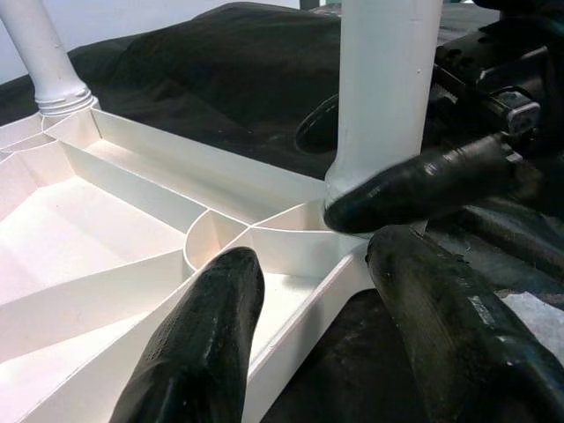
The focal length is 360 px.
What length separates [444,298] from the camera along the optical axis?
6.7 cm

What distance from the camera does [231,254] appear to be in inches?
3.60

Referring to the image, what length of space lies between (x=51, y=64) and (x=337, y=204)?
320 millimetres

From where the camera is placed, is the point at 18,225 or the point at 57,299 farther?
the point at 18,225

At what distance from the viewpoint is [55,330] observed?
17.0 centimetres

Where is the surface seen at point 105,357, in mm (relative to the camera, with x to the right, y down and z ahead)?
(-68, 55, 134)

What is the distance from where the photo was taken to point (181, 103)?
0.396 metres

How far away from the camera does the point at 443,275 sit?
0.070 meters

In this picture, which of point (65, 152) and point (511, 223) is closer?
point (511, 223)

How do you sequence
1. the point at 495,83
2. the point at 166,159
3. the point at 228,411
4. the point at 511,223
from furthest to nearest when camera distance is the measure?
the point at 166,159
the point at 511,223
the point at 495,83
the point at 228,411

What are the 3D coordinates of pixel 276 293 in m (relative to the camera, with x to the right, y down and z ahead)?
(-0.005, 0.041, 0.181)

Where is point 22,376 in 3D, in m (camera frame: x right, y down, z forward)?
(-0.118, 0.074, 0.160)

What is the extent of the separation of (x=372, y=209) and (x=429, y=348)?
0.067 meters

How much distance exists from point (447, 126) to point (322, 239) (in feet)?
0.237

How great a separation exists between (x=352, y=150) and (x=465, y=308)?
0.093 m

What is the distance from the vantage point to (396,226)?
0.317 feet

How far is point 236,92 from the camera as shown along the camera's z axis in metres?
0.381

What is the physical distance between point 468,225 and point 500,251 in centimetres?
2.4

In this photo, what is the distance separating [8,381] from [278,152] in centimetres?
22.7

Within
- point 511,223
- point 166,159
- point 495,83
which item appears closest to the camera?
point 495,83

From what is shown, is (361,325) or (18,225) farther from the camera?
(18,225)

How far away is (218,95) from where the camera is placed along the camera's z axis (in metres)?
0.386

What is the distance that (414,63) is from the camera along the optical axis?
12.6 cm
